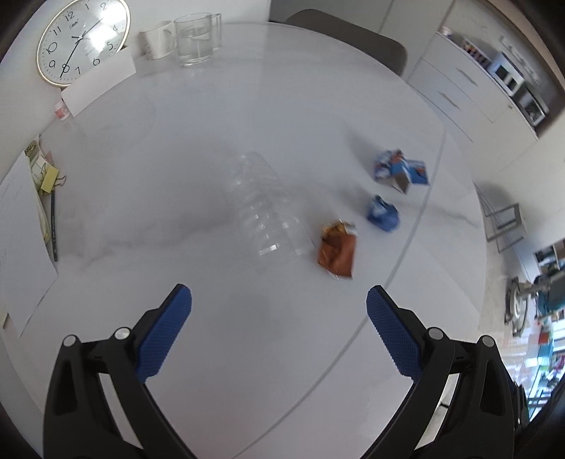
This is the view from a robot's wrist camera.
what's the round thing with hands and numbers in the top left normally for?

Telling the time

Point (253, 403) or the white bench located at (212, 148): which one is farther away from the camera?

the white bench located at (212, 148)

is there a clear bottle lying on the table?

Yes, there is

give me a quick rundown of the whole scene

A white table seen from above, with a clear plastic bottle, two crumpled blue items and a brownish-orange one near the middle. A round clock, mugs and some papers sit around the top and left edges, and a black gripper with blue pads reaches in from the bottom. There's a white counter with drawers and more clutter in the background on the right.

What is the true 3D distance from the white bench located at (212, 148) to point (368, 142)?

24.9 cm

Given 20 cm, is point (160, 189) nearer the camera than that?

no

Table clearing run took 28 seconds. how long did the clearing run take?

28 seconds

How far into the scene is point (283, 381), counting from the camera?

19.2 cm

